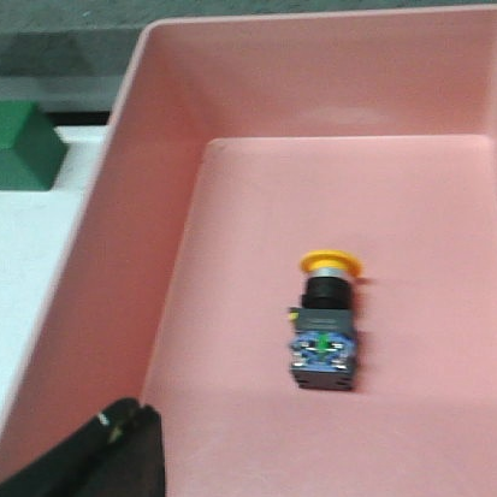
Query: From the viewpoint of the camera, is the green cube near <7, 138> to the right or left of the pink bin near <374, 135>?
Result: left
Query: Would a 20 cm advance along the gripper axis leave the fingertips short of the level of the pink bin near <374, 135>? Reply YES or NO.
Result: YES.
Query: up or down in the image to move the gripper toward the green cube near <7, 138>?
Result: up
